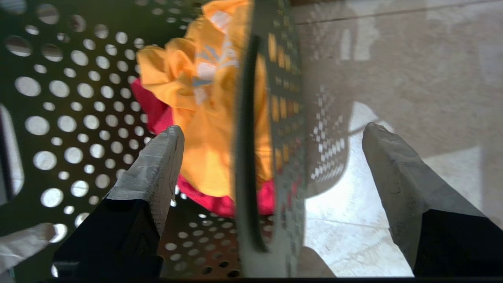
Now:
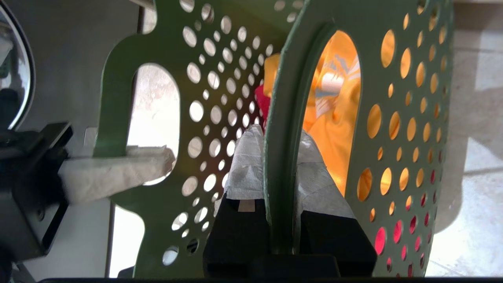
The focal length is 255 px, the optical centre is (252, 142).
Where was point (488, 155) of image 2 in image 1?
[373, 113]
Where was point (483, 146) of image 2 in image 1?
[367, 106]
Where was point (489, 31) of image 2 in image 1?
[337, 0]
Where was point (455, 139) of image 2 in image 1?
[343, 106]
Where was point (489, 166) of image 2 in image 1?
[376, 122]
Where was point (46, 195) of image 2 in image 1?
out of view
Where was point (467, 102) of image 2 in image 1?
[342, 69]
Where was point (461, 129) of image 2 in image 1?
[345, 95]
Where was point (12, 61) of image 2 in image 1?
out of view
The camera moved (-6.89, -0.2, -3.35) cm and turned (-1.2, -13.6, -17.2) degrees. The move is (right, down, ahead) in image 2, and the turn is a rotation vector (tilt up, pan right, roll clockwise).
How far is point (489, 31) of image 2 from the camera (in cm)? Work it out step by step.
Match in image 1: (337, 0)
Lens distortion: small
Without the rotation = (337, 0) rotated by (1.2, 13.6, 17.2) degrees = (460, 19)
Parallax in x = 460 - 489 = -29 px
Pixels from centre = 460 - 252 = 208 px
Depth = (focal length × move right - pixels from centre × move ahead) / parallax = (255 × (-6.89) - 208 × (-3.35)) / (-29) = (-1756.95 - (-696.8)) / (-29) = -1060.15 / (-29) = 36.6 cm
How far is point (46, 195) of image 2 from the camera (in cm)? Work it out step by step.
Match in image 1: out of view, so can't triangulate
Estimated depth ≈ 16.5 cm
